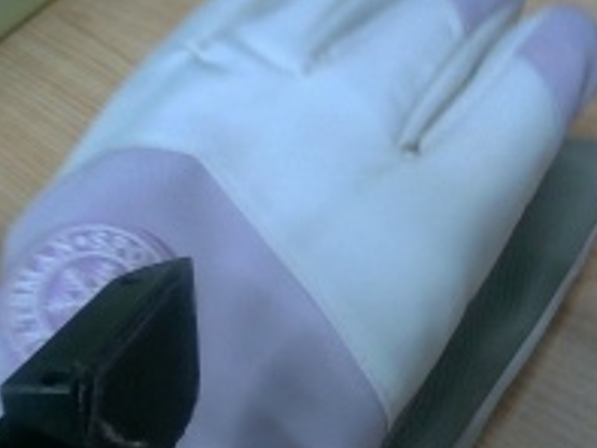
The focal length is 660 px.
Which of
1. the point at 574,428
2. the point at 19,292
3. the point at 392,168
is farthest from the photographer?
the point at 574,428

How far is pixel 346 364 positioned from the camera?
11.0 cm

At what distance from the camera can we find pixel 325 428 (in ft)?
0.322

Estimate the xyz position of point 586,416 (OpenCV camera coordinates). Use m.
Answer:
(0.069, 0.046, 0.150)

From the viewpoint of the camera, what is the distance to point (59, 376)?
6.7 cm

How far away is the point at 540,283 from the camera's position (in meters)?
0.162

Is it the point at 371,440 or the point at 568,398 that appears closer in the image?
the point at 371,440

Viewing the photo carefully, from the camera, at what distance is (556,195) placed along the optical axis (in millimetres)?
173

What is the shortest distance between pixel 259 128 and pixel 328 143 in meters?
0.014

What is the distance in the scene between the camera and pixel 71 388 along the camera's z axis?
0.064 meters

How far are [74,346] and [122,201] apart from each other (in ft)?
0.121

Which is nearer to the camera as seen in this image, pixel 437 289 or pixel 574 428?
pixel 437 289

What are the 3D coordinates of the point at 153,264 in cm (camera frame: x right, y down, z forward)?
(-2.0, 0.6, 9.3)

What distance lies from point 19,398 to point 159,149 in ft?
0.242

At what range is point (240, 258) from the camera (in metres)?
0.109

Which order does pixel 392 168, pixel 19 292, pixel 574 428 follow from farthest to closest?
pixel 574 428 > pixel 392 168 > pixel 19 292

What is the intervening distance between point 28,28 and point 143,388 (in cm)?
27.2

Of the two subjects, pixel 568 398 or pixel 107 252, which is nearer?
pixel 107 252

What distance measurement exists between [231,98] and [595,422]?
11.2 cm

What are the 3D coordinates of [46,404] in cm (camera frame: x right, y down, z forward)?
(-2.4, 1.7, 6.4)

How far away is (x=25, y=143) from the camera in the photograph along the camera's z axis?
0.260 metres

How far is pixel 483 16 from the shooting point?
0.147 meters

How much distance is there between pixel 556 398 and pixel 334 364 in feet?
0.246
